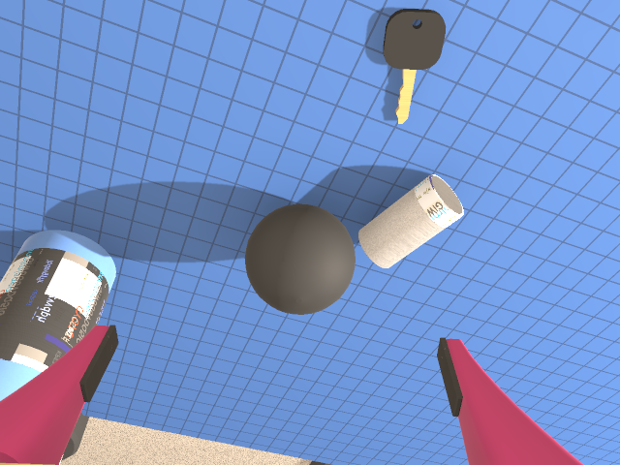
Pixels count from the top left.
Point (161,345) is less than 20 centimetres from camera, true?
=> No
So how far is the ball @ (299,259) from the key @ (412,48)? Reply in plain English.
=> The distance is about 10.5 centimetres.
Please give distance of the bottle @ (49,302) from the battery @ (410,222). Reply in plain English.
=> That's roughly 18.4 centimetres.
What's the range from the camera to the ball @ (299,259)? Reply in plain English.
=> Roughly 25.4 centimetres.
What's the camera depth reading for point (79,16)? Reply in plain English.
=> It's 22.9 centimetres away.
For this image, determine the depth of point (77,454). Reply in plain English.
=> Roughly 215.2 centimetres from the viewpoint.
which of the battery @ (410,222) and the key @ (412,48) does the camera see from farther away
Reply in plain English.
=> Probably the battery.
